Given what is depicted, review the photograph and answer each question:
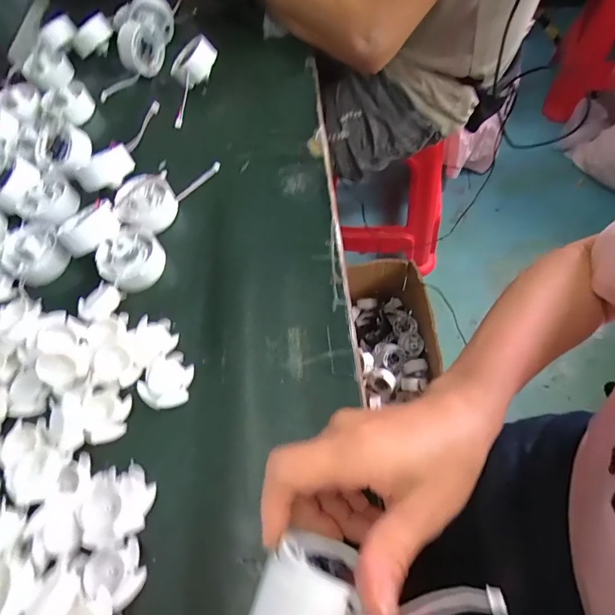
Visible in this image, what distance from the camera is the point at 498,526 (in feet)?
1.228

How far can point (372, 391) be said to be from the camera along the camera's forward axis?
34.35 inches

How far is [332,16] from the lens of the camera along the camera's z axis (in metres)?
0.454

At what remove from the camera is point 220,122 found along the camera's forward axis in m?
0.493

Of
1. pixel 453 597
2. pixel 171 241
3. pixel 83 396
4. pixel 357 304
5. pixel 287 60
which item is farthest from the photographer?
pixel 357 304

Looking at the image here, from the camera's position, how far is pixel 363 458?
0.188 meters

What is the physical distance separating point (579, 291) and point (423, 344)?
24.53 inches

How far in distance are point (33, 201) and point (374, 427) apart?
409mm

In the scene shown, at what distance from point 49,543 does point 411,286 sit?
2.433 ft

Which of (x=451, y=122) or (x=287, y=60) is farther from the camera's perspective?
(x=451, y=122)

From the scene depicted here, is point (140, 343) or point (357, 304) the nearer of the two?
point (140, 343)

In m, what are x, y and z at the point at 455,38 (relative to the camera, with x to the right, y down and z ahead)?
(0.228, -0.414, 0.610)

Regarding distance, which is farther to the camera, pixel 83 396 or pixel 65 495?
pixel 83 396

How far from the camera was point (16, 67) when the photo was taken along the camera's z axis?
527mm

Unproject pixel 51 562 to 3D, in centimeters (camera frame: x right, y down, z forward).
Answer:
(-16.1, 16.1, 24.9)

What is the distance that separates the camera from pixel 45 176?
1.396 feet

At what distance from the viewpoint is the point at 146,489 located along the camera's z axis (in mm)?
284

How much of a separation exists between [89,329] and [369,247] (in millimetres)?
825

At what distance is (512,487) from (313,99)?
0.459 m

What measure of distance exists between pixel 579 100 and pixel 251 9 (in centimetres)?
124.2

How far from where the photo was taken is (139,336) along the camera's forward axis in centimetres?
33.0

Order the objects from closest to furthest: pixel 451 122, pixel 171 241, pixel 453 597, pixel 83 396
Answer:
pixel 453 597, pixel 83 396, pixel 171 241, pixel 451 122

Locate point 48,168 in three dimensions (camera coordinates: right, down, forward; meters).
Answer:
(-0.280, -0.150, 0.429)
